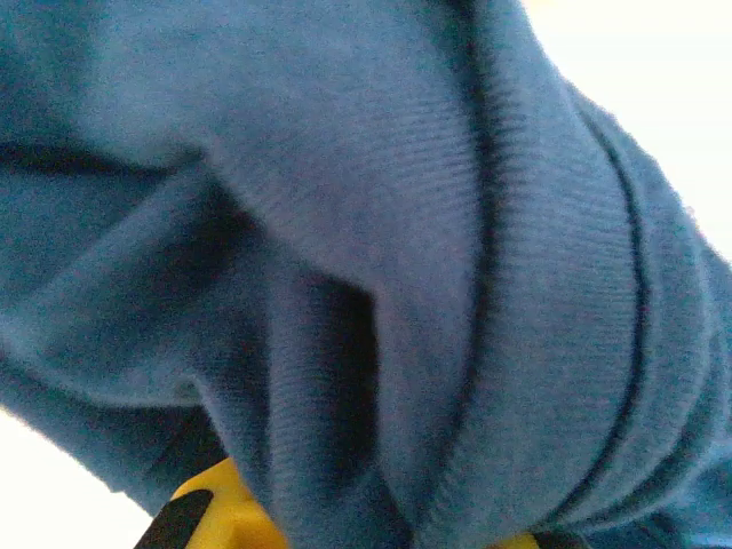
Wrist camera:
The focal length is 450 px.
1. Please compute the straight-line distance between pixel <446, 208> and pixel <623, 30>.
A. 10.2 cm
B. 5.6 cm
A
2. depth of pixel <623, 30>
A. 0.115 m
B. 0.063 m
A
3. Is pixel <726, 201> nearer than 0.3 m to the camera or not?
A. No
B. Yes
B
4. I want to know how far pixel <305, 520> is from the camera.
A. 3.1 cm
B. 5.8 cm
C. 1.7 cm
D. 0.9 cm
B
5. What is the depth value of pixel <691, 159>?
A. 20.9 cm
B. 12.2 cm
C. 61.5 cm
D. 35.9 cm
B
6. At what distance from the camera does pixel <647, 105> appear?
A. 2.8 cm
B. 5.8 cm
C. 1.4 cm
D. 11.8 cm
D
